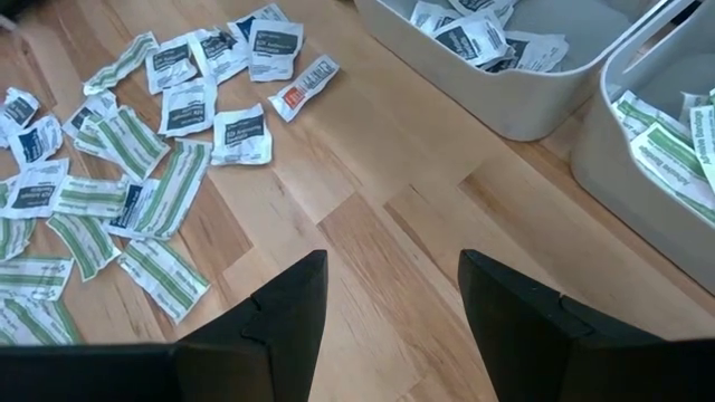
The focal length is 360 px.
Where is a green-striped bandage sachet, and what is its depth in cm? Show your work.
Position in the image: (180, 182)
Opposite edges: (153, 237), (198, 141)
Apparent size = √((198 - 153)² + (237 - 141)²) = 106 px
Physical size ≈ 8.4 cm
Depth = focal length · physical size / apparent size = 360 · 8.4 / 106 = 28.5 cm
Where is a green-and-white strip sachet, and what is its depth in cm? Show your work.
Position in the image: (154, 266)
Opposite edges: (146, 290), (180, 256)
Apparent size = √((180 - 146)² + (290 - 256)²) = 48 px
Physical size ≈ 3.5 cm
Depth = focal length · physical size / apparent size = 360 · 3.5 / 48 = 26.2 cm
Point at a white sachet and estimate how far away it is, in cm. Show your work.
Position in the image: (276, 35)
Opposite edges: (250, 50), (298, 50)
Apparent size = 298 - 250 = 48 px
Physical size ≈ 4.3 cm
Depth = focal length · physical size / apparent size = 360 · 4.3 / 48 = 32.2 cm
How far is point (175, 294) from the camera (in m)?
0.257
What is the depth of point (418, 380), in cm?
20.8
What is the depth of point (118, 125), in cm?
32.4
